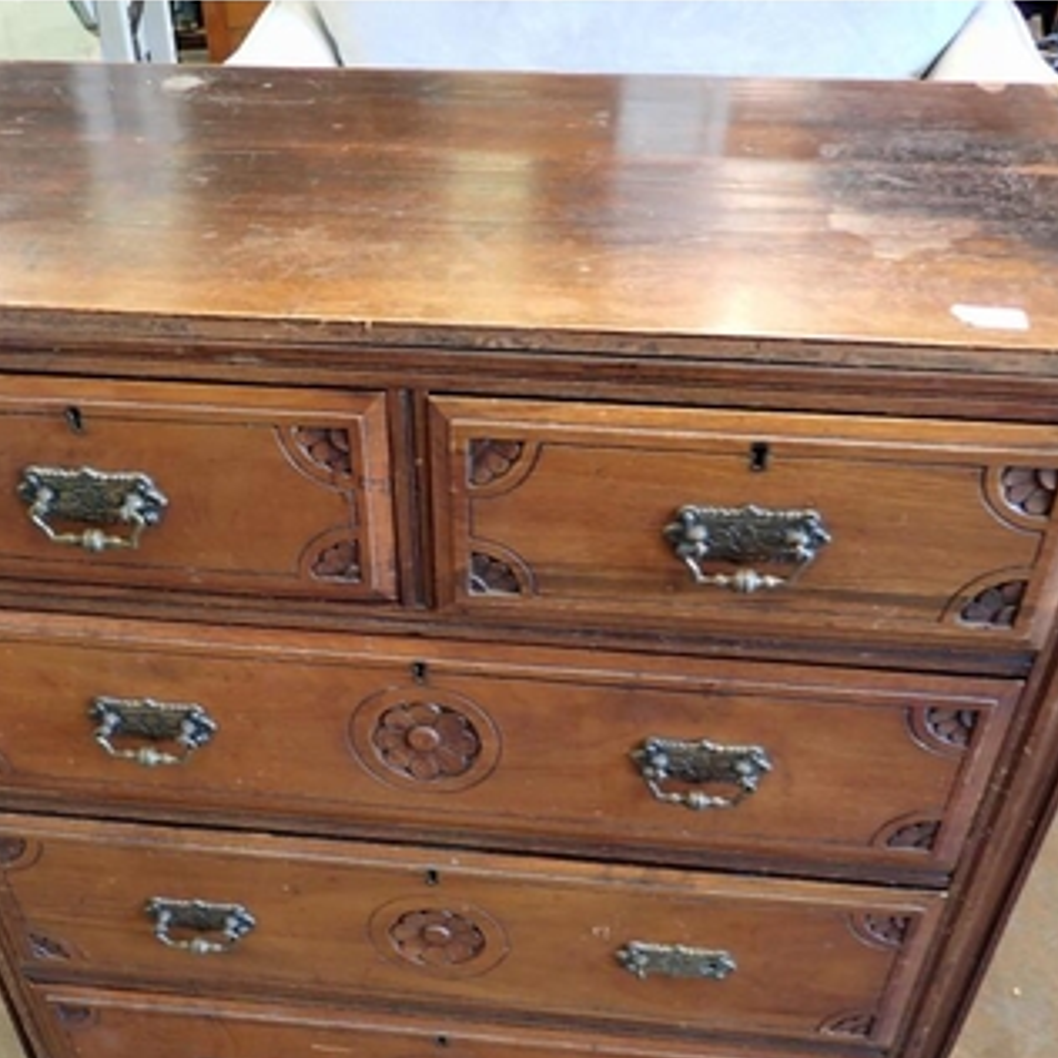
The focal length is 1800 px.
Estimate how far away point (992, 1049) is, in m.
2.010
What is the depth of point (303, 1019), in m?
1.741
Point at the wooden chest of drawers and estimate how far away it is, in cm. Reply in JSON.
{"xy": [487, 574], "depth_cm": 136.3}
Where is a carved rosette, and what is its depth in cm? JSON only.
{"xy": [426, 738], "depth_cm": 148.0}
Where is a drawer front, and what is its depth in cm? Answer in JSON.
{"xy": [457, 738], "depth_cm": 147.6}
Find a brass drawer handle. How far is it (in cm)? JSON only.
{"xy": [748, 544], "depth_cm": 130.2}
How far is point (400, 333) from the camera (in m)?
1.259
